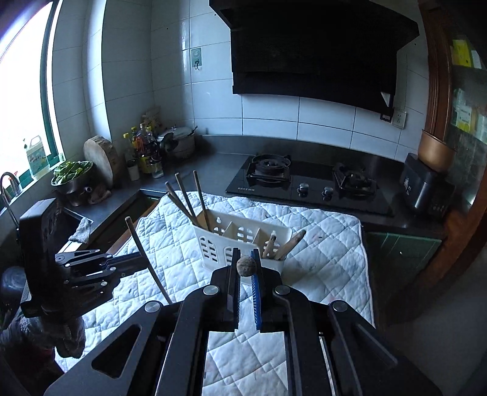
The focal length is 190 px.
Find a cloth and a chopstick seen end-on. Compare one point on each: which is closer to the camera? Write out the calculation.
Cloth: at (320, 243), depth ≈ 50.1 cm
Chopstick seen end-on: at (246, 266), depth ≈ 10.0 cm
Comparison: 10.0 < 50.1
Answer: chopstick seen end-on
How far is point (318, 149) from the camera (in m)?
0.987
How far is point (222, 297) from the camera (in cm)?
8.1
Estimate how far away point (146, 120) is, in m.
1.029
